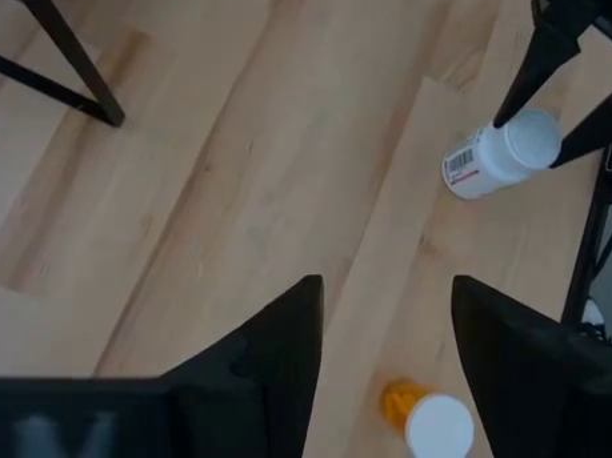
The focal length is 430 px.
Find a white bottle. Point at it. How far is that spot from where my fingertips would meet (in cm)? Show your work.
Where the fingertips would meet: at (392, 298), depth ≈ 11.0 cm
White bottle: at (496, 159), depth ≈ 29.9 cm
Forward = object depth - fingertip depth = 29.9 - 11.0 = 18.9 cm
Right of the fingertips ≈ 9.0 cm
Down from the fingertips ≈ -6.3 cm
Distance = √(forward² + right² + down²) = √(18.9² + 9.0² + (-6.3)²) = 21.9 cm
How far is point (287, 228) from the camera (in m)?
0.332
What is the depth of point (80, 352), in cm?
28.5
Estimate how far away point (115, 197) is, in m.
0.302
